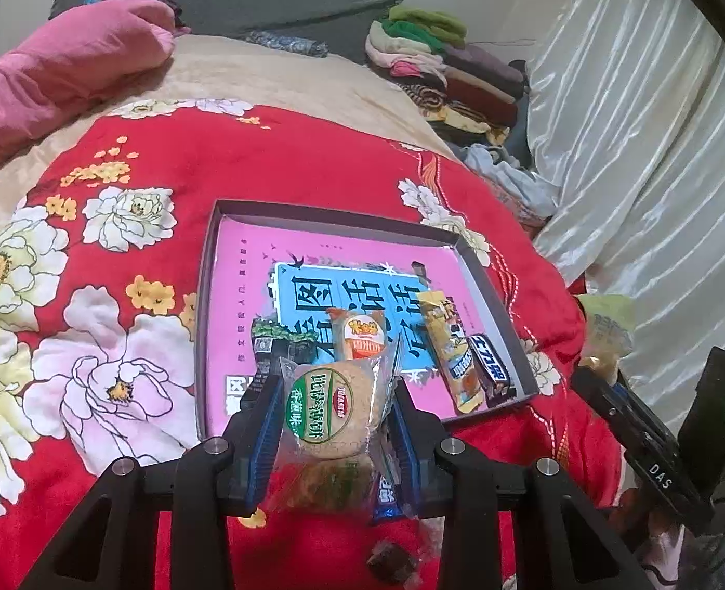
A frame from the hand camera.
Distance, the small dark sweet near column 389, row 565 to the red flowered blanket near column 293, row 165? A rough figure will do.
Around 47cm.
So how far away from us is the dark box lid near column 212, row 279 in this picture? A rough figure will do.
Around 25cm.
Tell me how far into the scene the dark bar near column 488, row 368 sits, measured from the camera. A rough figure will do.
Around 29cm.
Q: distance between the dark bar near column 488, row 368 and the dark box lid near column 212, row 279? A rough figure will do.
Around 27cm.
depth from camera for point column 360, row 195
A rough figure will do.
Around 44cm.
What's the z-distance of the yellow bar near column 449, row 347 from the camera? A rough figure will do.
Around 27cm.
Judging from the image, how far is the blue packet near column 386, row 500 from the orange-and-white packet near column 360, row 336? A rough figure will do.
Around 13cm.
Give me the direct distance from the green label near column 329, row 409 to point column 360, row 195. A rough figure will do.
Around 39cm.
